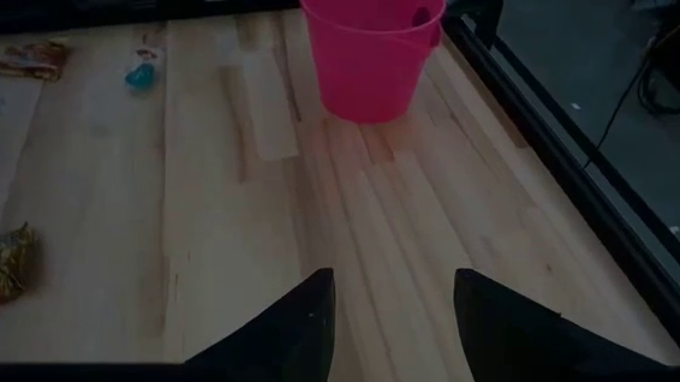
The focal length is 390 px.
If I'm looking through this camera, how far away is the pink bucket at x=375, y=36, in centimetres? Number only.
34.1
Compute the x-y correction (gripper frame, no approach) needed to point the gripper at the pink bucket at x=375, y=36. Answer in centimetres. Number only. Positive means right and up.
(0.1, 8.5)
